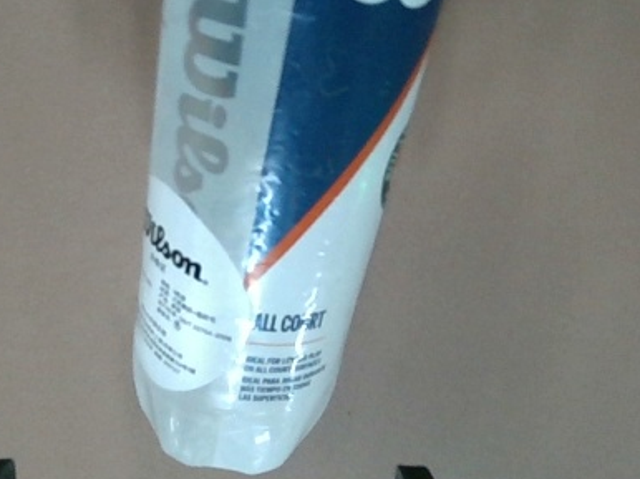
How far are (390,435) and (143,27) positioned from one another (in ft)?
0.68

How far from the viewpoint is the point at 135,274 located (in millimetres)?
259

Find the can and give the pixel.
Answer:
(267,186)

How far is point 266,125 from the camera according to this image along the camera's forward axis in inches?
6.10

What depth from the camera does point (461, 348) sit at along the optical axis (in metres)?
0.28

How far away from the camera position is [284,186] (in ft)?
0.53

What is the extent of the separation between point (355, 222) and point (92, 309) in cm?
14.4

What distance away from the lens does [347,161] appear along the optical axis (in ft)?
0.54

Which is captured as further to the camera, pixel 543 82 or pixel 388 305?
pixel 388 305

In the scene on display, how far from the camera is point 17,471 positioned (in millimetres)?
312

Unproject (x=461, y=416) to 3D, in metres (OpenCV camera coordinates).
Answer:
(0.064, 0.081, 0.299)

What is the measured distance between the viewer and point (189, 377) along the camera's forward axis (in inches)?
7.66

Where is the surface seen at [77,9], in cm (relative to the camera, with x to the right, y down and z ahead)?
(-8.2, -7.8, 21.1)

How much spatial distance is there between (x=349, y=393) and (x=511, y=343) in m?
0.07

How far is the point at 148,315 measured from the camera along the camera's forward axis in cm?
19.9

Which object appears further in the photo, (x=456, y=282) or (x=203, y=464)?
(x=456, y=282)

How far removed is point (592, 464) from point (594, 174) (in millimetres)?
150

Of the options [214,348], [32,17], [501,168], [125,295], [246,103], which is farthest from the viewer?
[125,295]
